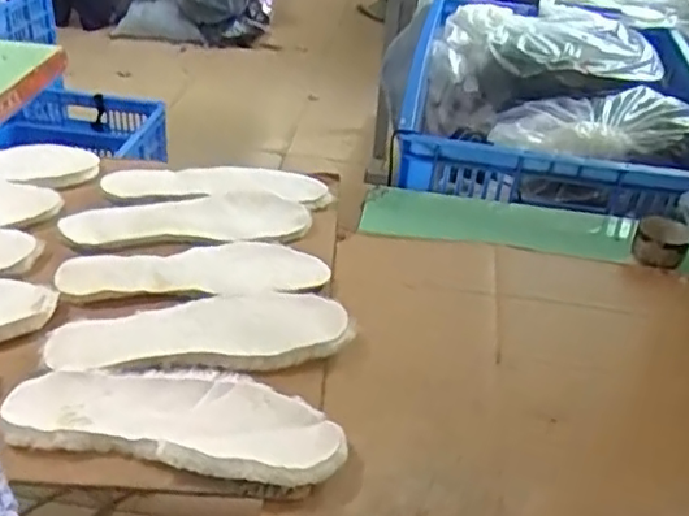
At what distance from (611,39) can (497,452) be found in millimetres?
1019

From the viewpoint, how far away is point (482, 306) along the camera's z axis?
823mm

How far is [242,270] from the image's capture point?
82.5 cm

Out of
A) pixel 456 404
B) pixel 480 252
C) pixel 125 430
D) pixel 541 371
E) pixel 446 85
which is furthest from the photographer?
pixel 446 85

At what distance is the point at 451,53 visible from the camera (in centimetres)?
135.9

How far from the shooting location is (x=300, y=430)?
64.1 cm

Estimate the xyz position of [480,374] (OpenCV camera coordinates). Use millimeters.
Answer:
(131, 113, 735)

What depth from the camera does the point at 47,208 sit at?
0.905 m

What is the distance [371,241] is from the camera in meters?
0.913

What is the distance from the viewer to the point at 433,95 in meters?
1.373

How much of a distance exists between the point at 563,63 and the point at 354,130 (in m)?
1.511

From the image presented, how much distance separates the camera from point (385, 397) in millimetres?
706

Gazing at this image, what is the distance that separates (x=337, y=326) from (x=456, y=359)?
0.404 feet

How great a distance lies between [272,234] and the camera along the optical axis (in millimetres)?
897

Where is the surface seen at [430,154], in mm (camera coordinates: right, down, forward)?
(117, -141, 1032)

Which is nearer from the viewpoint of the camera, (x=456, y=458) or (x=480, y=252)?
(x=456, y=458)

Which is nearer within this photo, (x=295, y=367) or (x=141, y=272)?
(x=295, y=367)

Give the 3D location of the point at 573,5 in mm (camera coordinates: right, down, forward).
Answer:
(459, -505, 1524)

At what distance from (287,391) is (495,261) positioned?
1.041 ft

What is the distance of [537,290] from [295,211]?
30.3 cm

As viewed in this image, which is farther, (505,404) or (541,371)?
(541,371)

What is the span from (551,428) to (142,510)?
99.9 centimetres

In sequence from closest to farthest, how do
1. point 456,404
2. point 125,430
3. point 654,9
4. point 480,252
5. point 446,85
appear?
point 125,430, point 456,404, point 480,252, point 446,85, point 654,9
